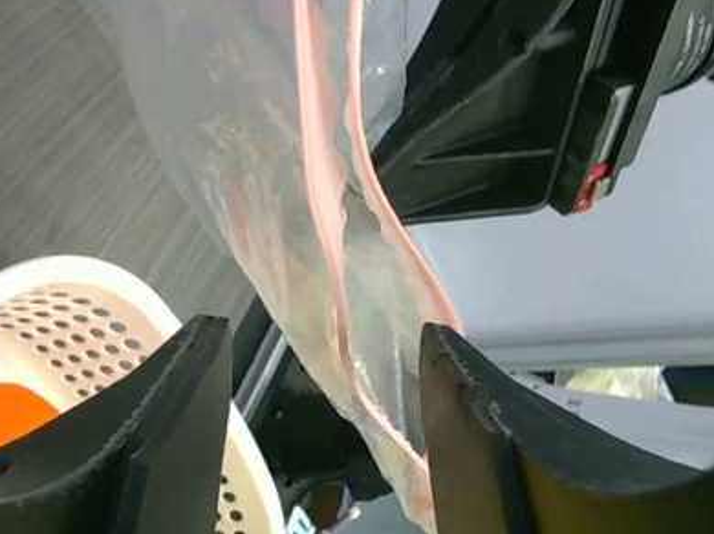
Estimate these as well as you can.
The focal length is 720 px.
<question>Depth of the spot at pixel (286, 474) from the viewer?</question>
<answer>Around 50 centimetres.</answer>
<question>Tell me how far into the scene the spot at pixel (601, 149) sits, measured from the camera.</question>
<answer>About 23 centimetres from the camera.</answer>
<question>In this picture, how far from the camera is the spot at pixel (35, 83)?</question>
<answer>The depth is 38 centimetres.</answer>
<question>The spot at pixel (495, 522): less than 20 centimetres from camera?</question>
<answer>Yep.</answer>
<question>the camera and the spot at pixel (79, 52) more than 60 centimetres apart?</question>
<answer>Nope.</answer>
